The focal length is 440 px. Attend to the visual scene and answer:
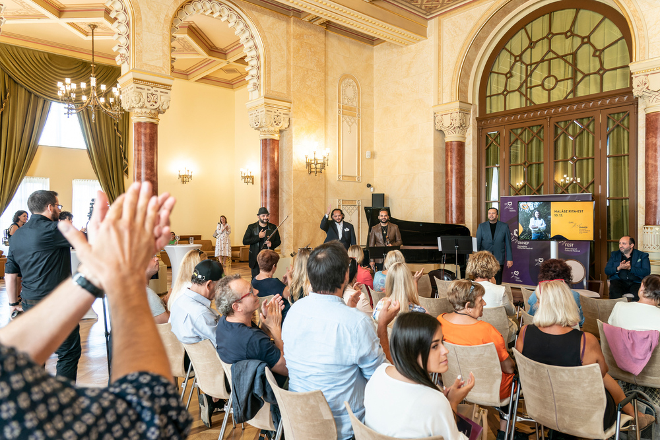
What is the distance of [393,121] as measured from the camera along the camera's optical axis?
1012 centimetres

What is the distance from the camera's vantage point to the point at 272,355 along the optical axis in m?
2.40

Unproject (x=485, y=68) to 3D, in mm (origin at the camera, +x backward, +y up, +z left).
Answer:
(-9234, 3140, -3230)

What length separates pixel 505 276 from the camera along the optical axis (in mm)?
7980

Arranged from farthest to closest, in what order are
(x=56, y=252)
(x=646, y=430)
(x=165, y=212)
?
(x=56, y=252) > (x=646, y=430) > (x=165, y=212)

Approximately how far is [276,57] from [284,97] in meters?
0.78

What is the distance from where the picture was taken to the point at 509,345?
3785 millimetres

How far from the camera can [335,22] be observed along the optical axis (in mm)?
8695

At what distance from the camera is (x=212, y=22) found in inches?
394

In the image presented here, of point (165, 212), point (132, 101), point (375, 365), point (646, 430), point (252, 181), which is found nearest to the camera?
point (165, 212)

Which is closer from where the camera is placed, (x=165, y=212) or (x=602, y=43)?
(x=165, y=212)

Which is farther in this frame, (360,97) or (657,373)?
(360,97)

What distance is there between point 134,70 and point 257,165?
701cm

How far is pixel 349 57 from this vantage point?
32.9 ft

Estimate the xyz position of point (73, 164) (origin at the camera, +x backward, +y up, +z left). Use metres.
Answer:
(-12.21, 1.52, 7.05)

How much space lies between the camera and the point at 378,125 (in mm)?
10477

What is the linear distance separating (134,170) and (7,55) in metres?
6.53

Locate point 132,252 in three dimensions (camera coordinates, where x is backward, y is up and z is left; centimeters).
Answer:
(-73, -5, 32)

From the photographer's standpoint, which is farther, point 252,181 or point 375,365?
point 252,181

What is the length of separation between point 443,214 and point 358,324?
26.0 ft

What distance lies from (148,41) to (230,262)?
745 cm

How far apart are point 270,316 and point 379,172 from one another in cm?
818

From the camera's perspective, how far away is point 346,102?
9.97 m
